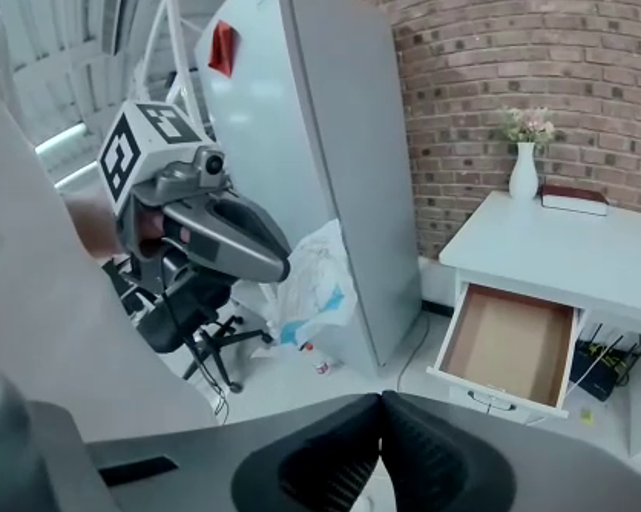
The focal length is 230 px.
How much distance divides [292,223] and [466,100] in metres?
0.856

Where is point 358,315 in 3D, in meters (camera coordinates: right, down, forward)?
(0.145, 0.235, 0.894)

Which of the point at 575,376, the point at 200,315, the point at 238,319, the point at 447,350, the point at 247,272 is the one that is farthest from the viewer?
the point at 238,319

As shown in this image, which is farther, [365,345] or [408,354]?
[408,354]

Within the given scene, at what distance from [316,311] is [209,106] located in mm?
1059

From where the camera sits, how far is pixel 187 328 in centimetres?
119.0

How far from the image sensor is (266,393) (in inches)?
47.96

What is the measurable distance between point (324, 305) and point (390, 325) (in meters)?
1.074

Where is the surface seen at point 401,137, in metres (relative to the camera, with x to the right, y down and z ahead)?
(0.327, -0.526, 0.912)

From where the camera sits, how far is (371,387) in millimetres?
1052

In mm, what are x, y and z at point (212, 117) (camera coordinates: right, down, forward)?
(-456, -555, 873)

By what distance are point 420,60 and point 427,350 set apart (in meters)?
1.444

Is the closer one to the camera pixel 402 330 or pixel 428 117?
pixel 428 117

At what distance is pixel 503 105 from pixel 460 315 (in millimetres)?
827

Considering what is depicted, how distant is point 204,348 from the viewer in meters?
1.500

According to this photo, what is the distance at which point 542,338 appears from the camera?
41.9 centimetres

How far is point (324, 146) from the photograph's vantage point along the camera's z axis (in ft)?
2.134

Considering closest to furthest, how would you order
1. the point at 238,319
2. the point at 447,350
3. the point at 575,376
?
the point at 447,350 < the point at 575,376 < the point at 238,319

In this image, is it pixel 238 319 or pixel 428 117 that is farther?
pixel 238 319

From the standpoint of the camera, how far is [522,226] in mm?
511

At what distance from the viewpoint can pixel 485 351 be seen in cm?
50.4

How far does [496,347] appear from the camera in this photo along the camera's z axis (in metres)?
0.492

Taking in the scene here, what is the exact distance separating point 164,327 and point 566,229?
170.7 centimetres
